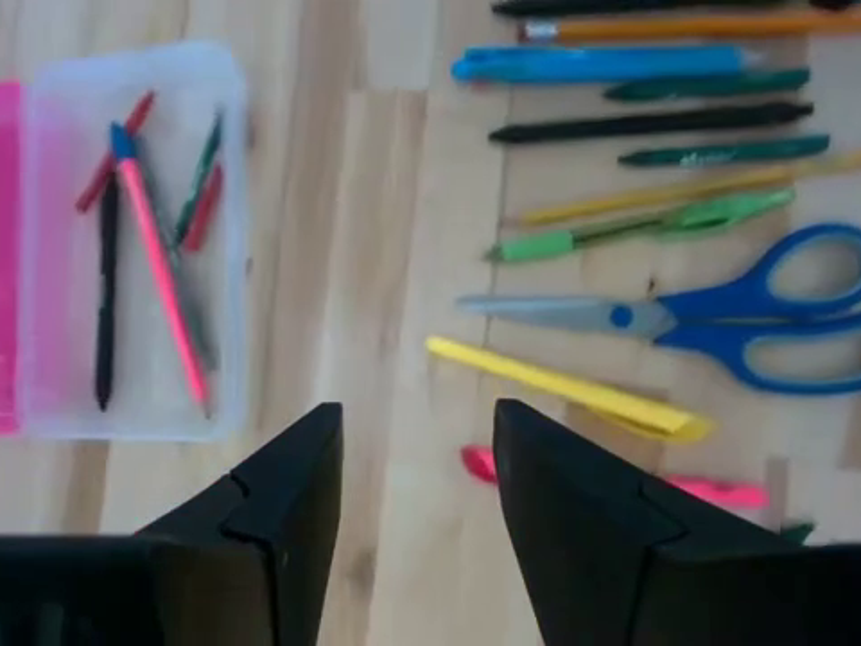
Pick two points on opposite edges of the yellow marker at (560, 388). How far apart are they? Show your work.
Actual size ≈ 13.7 cm
Opposite edges: (425, 343), (701, 435)
Size in the image = √((701 − 425)² + (435 − 343)²) = 291 px
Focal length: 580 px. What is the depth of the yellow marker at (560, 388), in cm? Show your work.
Distance from the camera = focal length × actual size / size in the image = 580 × 13.7 / 291 = 27.3 cm
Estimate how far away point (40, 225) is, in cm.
34.2
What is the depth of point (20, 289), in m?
0.331
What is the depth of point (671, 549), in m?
0.057
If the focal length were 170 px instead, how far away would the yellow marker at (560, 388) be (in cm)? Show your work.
Distance from the camera = focal length × actual size / size in the image = 170 × 13.7 / 291 = 8.0 cm
